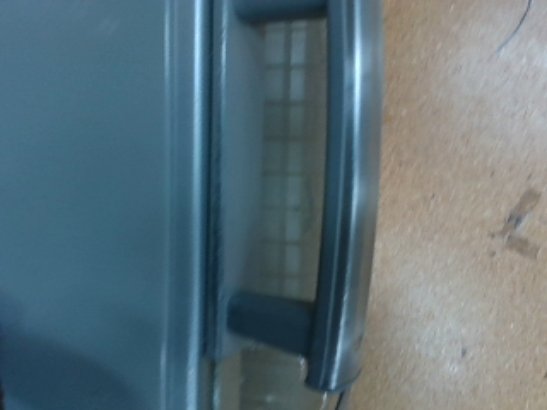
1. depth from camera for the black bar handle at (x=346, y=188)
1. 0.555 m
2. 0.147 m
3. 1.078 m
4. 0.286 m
2
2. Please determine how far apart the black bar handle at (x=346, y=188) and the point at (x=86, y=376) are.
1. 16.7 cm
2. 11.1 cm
2
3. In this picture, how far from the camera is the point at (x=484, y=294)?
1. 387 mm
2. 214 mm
1
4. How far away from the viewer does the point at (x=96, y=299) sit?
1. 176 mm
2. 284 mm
1
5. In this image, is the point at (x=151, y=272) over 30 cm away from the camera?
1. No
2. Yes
1
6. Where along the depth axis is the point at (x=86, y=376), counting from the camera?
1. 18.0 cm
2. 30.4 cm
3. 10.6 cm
1
